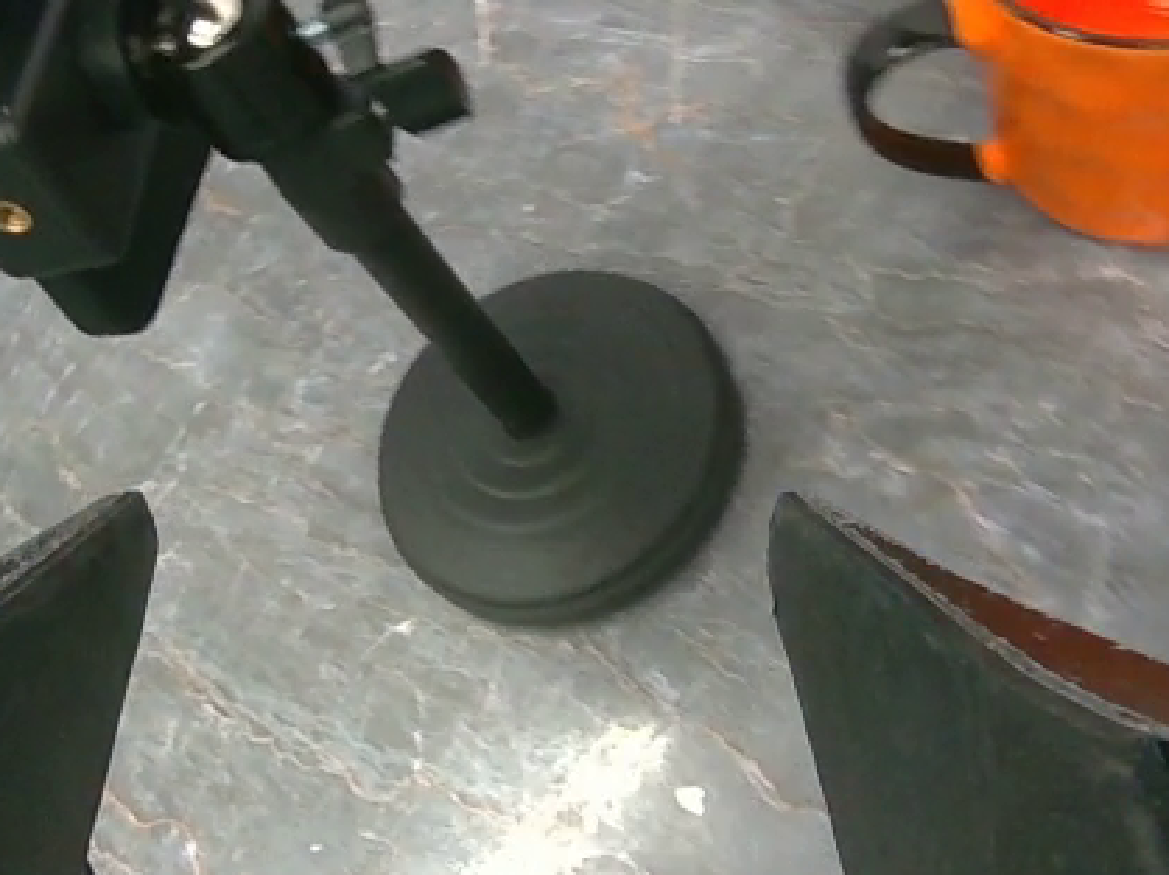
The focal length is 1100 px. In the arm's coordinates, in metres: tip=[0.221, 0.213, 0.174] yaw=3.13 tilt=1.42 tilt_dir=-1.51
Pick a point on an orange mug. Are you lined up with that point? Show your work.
Orange mug: at (1164, 6)
Spot straight below the gripper: (726, 749)
Offset right in the picture ≈ 0.149 m
Offset up in the picture ≈ 0.178 m
Picture right, in the arm's axes = (cos(yaw), sin(yaw)) = (cos(3.13), sin(3.13)) = (-1.000, 0.012)
Picture up, in the arm's axes = (-sin(yaw), cos(yaw)) = (-0.012, -1.000)
Move = offset right · picture right + offset up · picture up = 0.149 · (-1.000, 0.012) + 0.178 · (-0.012, -1.000) = (-0.151, -0.176) m
New position = tip + move = (0.221, 0.213) + (-0.151, -0.176) = (0.070, 0.037) m
Distance to move = √((-0.151)² + (-0.176)²) = 0.232 m
Lined up (within 0.02 m)? 0.232 ≥ 0.02, so no
